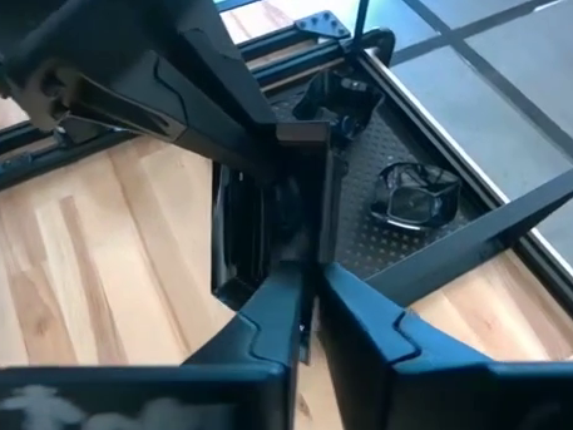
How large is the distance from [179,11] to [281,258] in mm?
82

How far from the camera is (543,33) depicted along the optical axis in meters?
1.918

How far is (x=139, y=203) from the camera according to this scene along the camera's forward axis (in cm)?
46.6

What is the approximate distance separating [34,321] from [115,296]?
0.082 m

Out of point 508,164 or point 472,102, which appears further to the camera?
point 472,102

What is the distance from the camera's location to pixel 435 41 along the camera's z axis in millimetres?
1883

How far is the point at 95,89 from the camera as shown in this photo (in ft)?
0.358

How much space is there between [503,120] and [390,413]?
185.6cm

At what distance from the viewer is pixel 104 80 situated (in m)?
0.103

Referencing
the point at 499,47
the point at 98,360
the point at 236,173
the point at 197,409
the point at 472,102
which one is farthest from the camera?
the point at 499,47

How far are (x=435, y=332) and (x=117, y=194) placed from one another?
0.461 metres

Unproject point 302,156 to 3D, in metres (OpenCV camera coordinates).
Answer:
(0.005, -0.018, 0.123)

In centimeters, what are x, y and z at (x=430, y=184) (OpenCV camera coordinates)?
(16.0, -3.4, 45.7)

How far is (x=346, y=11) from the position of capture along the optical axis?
2.019 feet

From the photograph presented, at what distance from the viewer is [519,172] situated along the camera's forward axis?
153.2 centimetres

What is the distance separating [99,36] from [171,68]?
0.066 feet

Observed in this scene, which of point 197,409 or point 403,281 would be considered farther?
point 403,281

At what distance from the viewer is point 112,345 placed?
0.391 m

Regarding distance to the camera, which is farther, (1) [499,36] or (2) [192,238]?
(1) [499,36]

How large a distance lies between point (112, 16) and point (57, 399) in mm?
95

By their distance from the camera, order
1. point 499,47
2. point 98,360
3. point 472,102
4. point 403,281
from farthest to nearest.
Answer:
point 499,47 → point 472,102 → point 98,360 → point 403,281

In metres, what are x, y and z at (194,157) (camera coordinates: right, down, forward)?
(-0.112, -0.071, 0.497)

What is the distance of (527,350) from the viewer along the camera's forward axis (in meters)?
0.397
